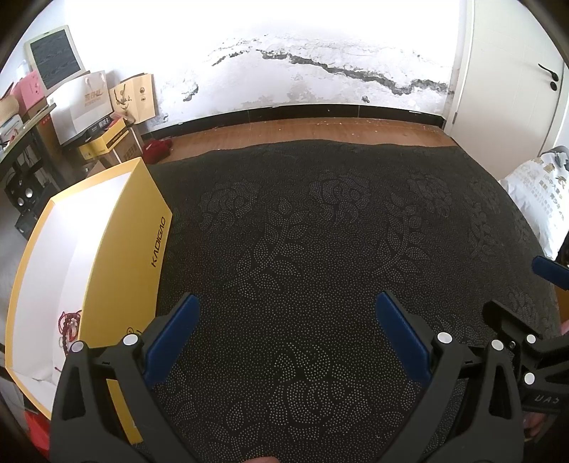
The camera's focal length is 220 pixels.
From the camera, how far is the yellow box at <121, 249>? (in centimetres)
16.2 cm
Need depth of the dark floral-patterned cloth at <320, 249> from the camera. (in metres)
0.248 m
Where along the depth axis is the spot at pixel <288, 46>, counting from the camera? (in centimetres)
99.6 cm
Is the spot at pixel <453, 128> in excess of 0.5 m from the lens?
Yes
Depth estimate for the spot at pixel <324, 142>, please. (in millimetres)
389 mm
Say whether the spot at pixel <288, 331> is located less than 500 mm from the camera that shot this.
Yes
